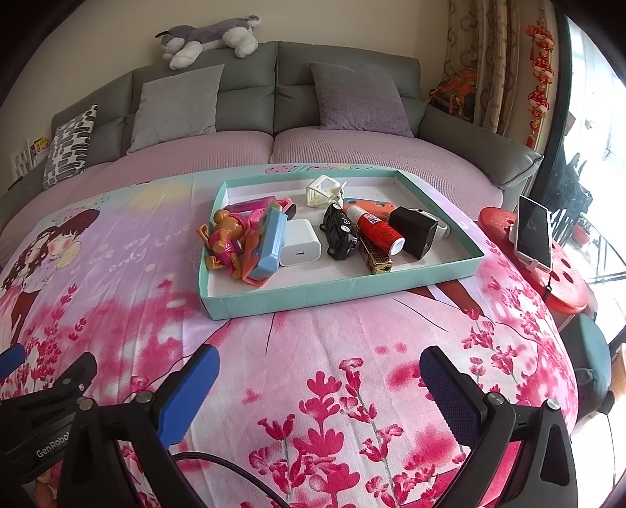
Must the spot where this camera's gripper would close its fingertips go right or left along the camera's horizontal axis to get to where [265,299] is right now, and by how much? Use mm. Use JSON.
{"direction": "left", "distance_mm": 42}

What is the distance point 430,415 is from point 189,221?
1.163 ft

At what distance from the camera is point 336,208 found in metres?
0.261

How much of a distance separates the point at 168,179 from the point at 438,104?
1425 millimetres

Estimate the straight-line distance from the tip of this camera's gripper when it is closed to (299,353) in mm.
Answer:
51

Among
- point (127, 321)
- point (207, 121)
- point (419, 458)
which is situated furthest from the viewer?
point (207, 121)

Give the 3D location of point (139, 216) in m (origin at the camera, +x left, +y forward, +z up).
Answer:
(0.294, 0.311, 0.099)

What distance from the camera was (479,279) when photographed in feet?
0.773

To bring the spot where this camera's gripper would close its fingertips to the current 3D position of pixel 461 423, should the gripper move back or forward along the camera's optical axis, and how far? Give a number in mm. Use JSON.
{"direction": "back", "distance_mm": 66}

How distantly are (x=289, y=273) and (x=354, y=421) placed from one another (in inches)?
5.85

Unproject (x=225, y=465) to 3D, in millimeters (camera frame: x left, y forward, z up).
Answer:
(56, 105, -116)

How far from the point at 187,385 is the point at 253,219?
23.7 centimetres

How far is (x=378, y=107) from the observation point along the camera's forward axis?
0.788m

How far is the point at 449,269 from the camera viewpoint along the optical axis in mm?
221

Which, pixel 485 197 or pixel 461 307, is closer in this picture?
pixel 461 307

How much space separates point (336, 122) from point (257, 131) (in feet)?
1.134

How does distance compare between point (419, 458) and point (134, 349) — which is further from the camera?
point (134, 349)

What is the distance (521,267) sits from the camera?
0.268 meters

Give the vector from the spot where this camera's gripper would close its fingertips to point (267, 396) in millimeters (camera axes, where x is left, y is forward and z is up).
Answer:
(35, 17, -45)

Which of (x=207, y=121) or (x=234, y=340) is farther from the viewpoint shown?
(x=207, y=121)

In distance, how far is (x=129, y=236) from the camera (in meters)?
0.275

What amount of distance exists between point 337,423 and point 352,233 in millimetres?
173

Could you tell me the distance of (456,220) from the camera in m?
0.322

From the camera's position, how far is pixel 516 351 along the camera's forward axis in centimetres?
16.5

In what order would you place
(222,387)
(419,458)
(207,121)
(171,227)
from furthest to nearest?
(207,121)
(171,227)
(222,387)
(419,458)

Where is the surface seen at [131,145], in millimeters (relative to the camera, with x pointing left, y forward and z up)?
(764, 657, 538)

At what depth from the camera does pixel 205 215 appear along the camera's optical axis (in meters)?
0.311
